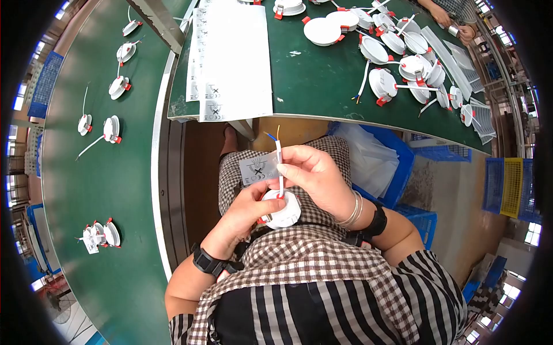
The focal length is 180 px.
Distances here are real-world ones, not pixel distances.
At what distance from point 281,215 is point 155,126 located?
32.2cm

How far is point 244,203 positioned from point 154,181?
219 millimetres

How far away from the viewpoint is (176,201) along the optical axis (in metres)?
0.40

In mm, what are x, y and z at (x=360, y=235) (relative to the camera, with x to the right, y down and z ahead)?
(137, 104, 251)

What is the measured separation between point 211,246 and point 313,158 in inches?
8.35

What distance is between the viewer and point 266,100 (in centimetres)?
28.1

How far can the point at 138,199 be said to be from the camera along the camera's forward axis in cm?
31.8

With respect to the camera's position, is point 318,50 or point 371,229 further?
point 318,50

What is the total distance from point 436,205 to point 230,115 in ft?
6.24

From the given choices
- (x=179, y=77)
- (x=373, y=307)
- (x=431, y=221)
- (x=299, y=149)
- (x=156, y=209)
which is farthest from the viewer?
(x=431, y=221)

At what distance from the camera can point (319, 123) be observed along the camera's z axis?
1021 mm

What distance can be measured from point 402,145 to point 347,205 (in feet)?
3.55

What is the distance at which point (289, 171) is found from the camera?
0.23 metres

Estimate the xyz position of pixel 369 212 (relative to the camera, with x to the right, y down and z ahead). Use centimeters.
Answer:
(13.9, 6.2, 23.5)

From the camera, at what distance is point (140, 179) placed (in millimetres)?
316

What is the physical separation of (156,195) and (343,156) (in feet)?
1.80

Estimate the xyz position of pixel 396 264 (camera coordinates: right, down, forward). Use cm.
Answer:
(19.7, 15.3, 21.2)

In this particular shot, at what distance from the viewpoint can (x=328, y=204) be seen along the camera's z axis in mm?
224

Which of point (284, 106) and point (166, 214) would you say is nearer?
point (284, 106)

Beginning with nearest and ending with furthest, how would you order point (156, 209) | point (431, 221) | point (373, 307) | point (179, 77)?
1. point (373, 307)
2. point (179, 77)
3. point (156, 209)
4. point (431, 221)

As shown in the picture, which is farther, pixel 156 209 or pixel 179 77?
pixel 156 209

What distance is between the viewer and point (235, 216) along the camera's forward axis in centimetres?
26.1

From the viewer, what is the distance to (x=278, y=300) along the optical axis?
0.485 feet
